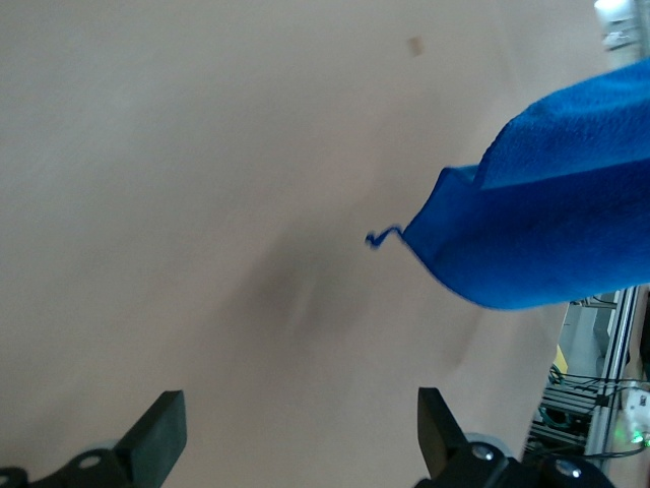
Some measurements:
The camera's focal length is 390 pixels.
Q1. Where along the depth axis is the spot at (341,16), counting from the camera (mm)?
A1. 440mm

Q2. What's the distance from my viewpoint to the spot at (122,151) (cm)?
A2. 28.5cm

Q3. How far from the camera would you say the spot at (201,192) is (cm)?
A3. 32.5cm

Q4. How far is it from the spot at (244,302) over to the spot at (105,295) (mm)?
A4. 113mm

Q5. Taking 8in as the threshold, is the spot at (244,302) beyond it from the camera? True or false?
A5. true

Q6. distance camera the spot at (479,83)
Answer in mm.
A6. 662mm

